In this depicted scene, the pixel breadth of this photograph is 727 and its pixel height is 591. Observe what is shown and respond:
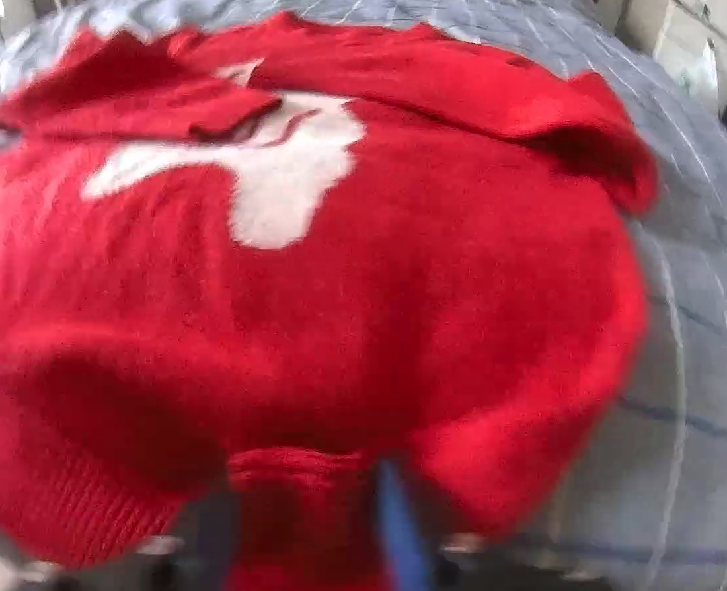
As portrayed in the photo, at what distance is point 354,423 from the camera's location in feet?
0.399

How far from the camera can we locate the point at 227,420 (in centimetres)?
11.5

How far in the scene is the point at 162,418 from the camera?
4.52 inches

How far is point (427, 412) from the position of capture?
12.9cm

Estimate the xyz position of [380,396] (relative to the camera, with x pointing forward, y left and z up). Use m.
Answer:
(0.126, -0.006, -0.032)

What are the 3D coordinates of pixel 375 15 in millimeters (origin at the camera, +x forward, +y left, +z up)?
(478, -32, 399)

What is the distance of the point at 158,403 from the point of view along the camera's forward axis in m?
0.116

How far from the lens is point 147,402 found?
0.380 ft

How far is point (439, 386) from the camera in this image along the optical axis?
13.2 centimetres

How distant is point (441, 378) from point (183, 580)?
0.327 ft

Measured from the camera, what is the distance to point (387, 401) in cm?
12.6

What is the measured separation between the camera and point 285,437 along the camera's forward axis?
4.61 inches

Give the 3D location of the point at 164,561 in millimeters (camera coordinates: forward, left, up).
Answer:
(61, 39, -52)
